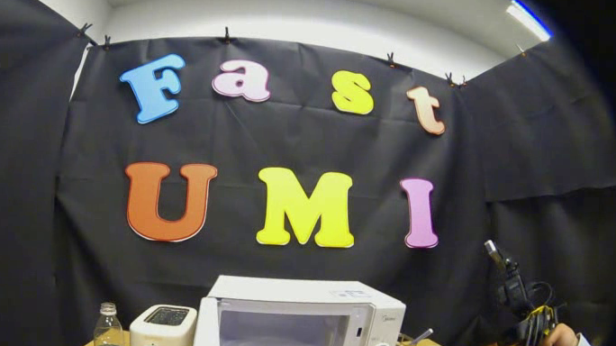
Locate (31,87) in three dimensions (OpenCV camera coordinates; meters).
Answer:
(-0.833, -0.412, 0.593)

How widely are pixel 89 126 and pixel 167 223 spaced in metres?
0.51

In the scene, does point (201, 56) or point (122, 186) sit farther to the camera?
point (201, 56)

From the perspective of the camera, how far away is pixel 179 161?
35.27 inches

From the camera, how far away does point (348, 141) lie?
3.610ft

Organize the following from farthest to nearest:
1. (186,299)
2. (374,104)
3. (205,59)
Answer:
(374,104), (205,59), (186,299)

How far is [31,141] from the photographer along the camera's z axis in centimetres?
58.5

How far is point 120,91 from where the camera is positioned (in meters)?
0.92

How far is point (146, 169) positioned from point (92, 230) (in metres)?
0.29

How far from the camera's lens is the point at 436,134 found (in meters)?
1.20

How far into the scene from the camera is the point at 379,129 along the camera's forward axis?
115.6cm

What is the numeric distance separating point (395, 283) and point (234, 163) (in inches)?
29.61

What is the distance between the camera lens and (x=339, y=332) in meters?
0.50

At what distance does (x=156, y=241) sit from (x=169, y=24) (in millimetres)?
1152

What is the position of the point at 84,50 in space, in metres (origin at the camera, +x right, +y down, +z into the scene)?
(-0.827, -0.677, 0.852)

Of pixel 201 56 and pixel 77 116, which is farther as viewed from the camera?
pixel 201 56

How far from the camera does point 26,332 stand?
39.8cm

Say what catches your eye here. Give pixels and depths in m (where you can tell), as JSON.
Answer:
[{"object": "white toaster", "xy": [162, 344], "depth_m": 0.379}, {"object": "water bottle", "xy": [107, 335]}, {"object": "white microwave", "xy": [303, 327], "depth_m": 0.540}]
